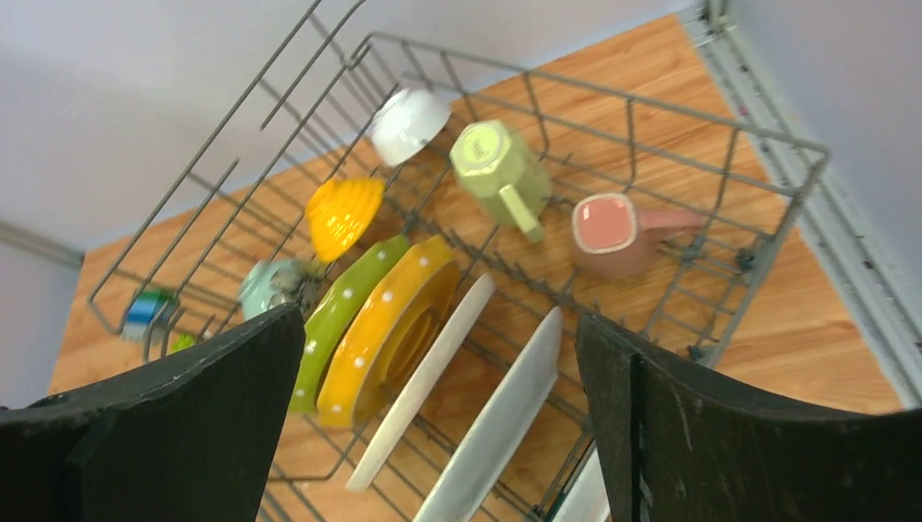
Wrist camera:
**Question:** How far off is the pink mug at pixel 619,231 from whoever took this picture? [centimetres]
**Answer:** Approx. 37.2 cm.

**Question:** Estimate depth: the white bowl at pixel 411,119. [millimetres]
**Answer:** Approx. 556 mm.

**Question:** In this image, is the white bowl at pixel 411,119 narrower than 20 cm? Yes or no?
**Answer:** Yes.

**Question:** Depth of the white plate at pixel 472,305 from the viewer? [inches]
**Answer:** Approx. 13.2 in.

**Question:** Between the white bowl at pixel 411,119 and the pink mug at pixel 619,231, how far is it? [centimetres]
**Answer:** Approx. 29.8 cm.

